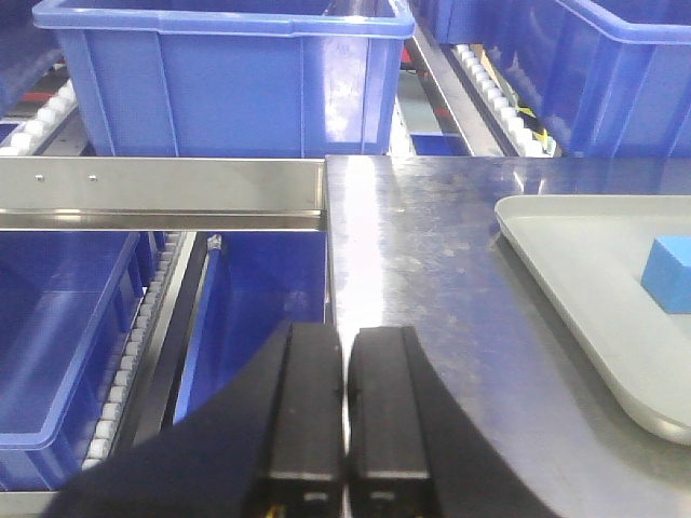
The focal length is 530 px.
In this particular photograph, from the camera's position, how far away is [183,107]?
538mm

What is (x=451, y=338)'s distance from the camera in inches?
13.58

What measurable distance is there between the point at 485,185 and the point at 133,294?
823 millimetres

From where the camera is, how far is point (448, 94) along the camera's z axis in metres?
0.769

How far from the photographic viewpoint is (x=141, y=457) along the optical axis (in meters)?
0.067

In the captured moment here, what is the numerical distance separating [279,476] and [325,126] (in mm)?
498

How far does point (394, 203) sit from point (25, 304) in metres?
1.051

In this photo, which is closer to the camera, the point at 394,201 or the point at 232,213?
the point at 394,201

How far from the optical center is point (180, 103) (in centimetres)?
53.6

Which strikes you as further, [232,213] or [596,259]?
[232,213]

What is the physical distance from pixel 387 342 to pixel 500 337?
9.43 inches

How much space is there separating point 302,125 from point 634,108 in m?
0.348

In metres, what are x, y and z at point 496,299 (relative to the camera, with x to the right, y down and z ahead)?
(0.107, 0.042, 0.360)

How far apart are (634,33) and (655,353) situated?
30.9cm

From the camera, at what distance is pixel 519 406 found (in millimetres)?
292

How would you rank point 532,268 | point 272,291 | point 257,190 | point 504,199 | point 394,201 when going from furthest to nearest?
point 272,291 > point 257,190 > point 394,201 > point 504,199 > point 532,268

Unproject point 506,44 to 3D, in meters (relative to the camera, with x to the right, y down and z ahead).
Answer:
(0.302, -0.341, 0.959)

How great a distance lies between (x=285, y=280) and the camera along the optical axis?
4.774 feet

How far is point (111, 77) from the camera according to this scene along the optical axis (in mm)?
523

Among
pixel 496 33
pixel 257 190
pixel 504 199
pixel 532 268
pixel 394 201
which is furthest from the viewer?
pixel 496 33

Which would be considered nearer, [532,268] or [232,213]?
[532,268]

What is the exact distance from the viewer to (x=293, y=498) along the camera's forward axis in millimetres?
74

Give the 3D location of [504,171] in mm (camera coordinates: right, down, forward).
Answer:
(162, -63, 519)
